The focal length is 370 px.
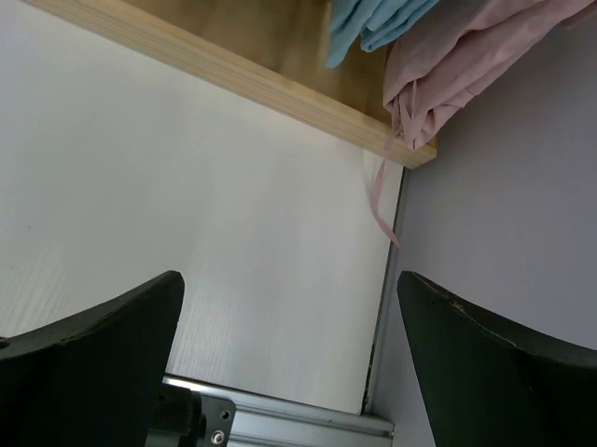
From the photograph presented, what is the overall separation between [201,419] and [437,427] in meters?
0.211

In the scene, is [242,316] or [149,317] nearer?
[149,317]

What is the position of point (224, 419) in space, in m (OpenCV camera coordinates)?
(-0.078, 0.203, 0.381)

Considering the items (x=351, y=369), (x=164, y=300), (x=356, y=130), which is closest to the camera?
(x=164, y=300)

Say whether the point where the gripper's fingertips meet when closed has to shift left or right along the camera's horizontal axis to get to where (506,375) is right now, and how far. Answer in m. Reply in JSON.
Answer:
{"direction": "right", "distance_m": 0.046}

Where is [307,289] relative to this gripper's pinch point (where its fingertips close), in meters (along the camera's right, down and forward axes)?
(0.015, 0.059, 0.316)

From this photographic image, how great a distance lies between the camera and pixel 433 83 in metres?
0.391

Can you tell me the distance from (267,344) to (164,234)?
173 millimetres

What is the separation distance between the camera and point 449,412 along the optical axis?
0.099 m

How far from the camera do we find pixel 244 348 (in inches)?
16.45

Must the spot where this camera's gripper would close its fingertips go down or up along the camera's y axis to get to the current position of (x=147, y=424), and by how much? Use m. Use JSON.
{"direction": "down", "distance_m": 0.043}

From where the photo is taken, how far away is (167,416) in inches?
9.62

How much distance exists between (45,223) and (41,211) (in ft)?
0.041

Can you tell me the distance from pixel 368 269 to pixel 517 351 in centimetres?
44.3

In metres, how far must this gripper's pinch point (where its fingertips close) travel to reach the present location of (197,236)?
0.292

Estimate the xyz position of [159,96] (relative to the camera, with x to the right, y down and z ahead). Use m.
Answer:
(-0.165, -0.155, 0.431)

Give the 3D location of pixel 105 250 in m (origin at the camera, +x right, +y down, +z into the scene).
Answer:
(-0.199, 0.025, 0.376)

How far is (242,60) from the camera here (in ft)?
1.423

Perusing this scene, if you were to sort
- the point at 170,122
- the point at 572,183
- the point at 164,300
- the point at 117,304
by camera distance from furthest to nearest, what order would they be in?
1. the point at 170,122
2. the point at 572,183
3. the point at 164,300
4. the point at 117,304

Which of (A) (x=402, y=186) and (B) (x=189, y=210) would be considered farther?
(A) (x=402, y=186)

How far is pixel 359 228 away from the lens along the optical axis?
51.8 centimetres

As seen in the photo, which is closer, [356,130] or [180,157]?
[180,157]

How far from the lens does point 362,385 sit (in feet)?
1.550

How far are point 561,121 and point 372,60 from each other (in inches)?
11.36

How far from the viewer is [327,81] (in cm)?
53.3

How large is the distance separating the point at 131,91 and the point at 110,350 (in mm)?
405

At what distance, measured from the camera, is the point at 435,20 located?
1.176 ft
